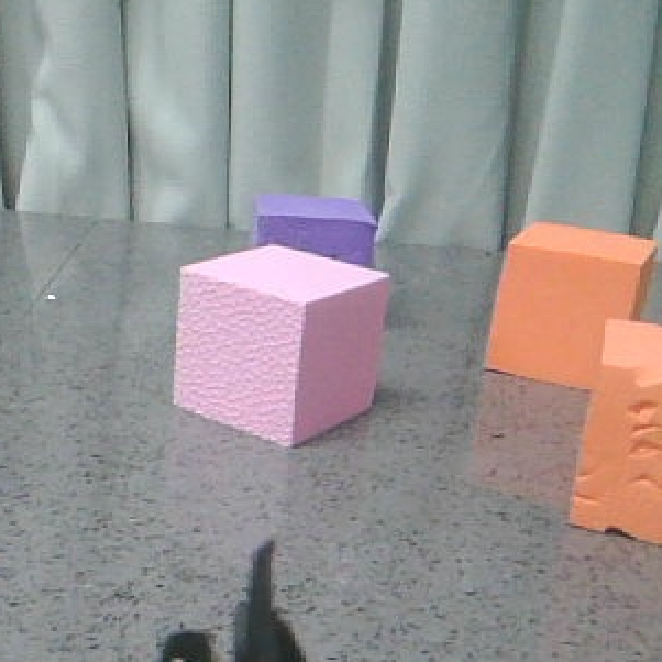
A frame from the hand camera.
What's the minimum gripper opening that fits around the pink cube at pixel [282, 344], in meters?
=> 0.086m
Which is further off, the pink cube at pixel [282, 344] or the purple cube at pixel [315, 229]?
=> The purple cube
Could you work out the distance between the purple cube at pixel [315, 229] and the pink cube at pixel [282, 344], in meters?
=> 0.148m
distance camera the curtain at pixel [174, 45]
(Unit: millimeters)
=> 724mm
